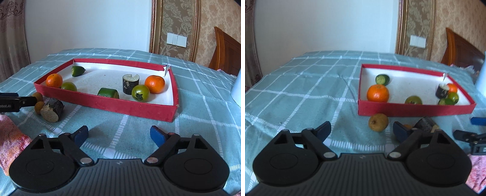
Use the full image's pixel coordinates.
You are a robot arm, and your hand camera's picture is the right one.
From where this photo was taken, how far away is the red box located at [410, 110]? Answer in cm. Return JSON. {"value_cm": 18}
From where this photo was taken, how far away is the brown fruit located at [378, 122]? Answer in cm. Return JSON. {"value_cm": 16}
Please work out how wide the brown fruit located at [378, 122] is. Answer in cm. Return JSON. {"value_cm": 3}
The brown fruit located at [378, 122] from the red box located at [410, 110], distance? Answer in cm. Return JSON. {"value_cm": 7}
